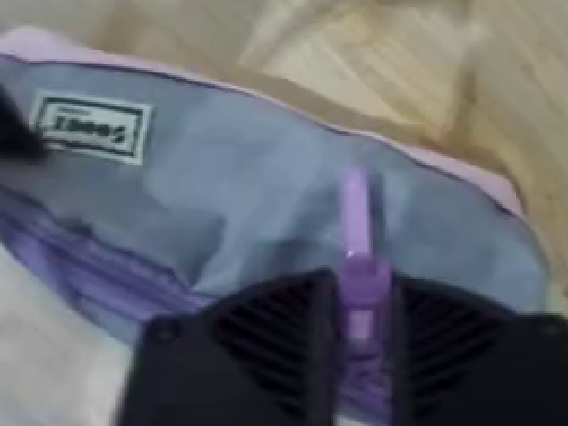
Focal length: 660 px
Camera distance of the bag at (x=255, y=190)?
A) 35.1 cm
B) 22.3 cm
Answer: B) 22.3 cm
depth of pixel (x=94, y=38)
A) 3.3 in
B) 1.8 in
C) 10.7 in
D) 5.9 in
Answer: C) 10.7 in
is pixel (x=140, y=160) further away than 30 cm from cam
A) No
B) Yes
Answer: A) No
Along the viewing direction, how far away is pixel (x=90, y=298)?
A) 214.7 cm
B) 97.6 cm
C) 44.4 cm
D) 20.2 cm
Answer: D) 20.2 cm
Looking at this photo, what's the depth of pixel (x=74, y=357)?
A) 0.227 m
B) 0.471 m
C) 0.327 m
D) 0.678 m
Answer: C) 0.327 m
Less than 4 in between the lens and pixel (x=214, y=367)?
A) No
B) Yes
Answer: A) No
